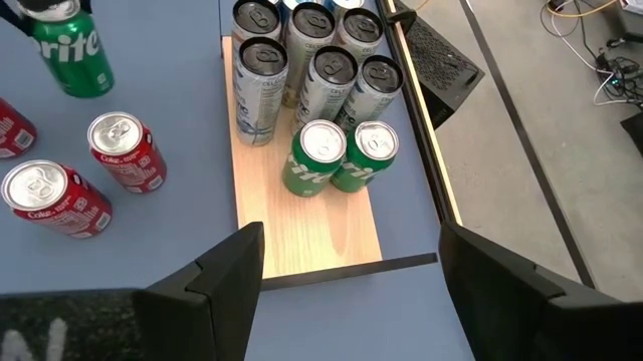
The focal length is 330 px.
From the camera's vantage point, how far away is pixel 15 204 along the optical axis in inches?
12.29

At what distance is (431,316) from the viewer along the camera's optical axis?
0.49 metres

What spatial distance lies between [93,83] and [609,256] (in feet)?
7.23

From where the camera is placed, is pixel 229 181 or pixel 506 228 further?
pixel 506 228

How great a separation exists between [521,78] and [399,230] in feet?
6.52

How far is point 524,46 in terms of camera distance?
84.51 inches

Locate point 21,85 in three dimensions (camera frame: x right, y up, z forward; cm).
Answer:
(-43.9, 14.0, 46.6)

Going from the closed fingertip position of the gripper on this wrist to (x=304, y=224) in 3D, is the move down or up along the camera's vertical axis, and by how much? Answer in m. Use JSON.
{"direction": "down", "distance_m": 0.039}

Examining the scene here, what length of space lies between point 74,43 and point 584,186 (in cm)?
225.4

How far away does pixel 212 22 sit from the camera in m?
0.59

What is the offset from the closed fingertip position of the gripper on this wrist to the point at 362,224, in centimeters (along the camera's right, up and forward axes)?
(4.3, -4.2, 36.5)

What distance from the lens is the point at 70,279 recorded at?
40.2 cm

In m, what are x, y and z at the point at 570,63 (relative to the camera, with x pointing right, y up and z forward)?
(1.662, 0.810, 2.195)

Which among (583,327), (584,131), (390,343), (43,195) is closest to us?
(583,327)

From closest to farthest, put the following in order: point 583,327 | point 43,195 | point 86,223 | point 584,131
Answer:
point 583,327
point 43,195
point 86,223
point 584,131

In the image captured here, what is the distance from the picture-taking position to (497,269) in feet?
0.24

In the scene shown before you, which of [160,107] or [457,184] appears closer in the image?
[160,107]

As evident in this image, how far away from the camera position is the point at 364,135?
39.0 centimetres

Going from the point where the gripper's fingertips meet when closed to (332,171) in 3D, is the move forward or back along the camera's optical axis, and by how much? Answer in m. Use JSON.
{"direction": "forward", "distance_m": 0.278}

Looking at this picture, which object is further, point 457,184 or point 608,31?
point 608,31

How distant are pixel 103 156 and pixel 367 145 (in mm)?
294

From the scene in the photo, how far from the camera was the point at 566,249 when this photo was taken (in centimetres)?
160.5

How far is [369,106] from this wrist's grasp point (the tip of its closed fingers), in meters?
0.33

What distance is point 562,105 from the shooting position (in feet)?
6.60

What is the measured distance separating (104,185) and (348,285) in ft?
1.22

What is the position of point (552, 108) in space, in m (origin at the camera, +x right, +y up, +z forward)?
(1.388, 0.453, 1.982)
